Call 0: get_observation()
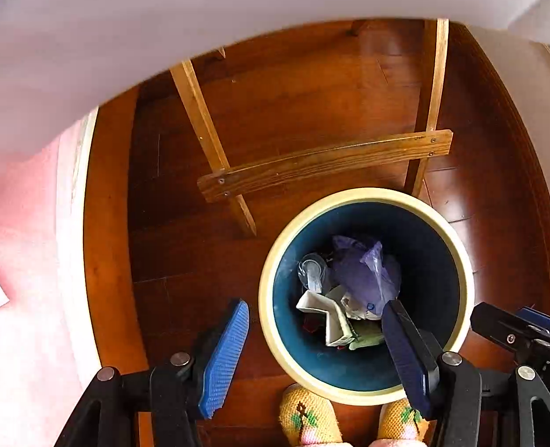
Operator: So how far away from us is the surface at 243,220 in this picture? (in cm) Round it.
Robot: 54 cm
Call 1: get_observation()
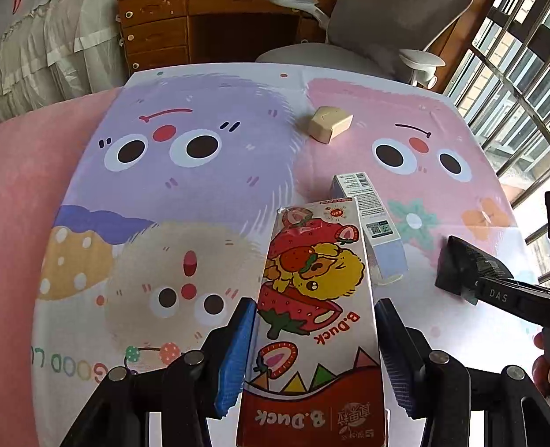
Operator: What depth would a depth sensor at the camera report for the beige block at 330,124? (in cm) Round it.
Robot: 33 cm
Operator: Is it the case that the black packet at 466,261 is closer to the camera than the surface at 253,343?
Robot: no
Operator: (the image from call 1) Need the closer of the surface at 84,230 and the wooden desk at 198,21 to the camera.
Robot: the surface at 84,230
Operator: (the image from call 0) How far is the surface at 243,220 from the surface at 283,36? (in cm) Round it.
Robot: 58 cm
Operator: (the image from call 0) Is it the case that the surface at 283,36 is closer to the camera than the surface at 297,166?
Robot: no
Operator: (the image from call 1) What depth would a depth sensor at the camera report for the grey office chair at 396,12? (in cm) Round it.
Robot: 65 cm
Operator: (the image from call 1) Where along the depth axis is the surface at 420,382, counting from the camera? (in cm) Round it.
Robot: 6 cm
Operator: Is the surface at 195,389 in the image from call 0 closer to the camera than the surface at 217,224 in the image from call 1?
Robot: yes
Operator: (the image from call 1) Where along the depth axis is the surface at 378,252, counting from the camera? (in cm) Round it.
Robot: 23 cm
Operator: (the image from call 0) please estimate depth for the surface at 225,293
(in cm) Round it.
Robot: 56 cm
